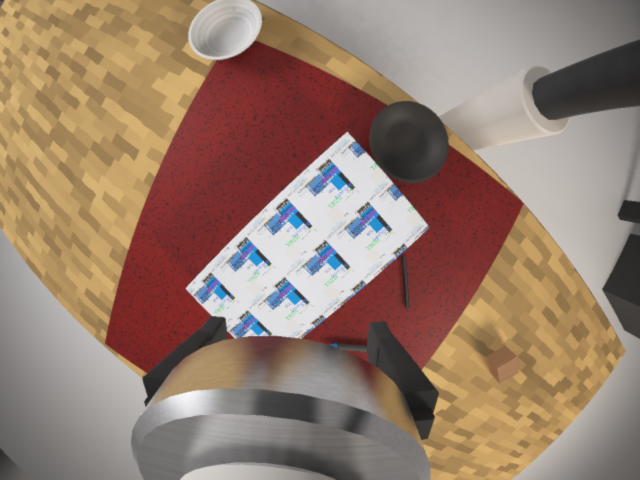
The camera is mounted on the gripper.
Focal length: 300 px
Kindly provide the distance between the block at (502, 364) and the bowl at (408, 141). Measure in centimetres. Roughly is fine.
roughly 30 centimetres
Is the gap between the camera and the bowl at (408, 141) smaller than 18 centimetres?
no
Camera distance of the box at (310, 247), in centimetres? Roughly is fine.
roughly 28 centimetres
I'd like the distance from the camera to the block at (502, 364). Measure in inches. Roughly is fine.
roughly 12 inches
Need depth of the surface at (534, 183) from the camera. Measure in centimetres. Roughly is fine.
roughly 95 centimetres
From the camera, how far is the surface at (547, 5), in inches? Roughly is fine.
roughly 31 inches
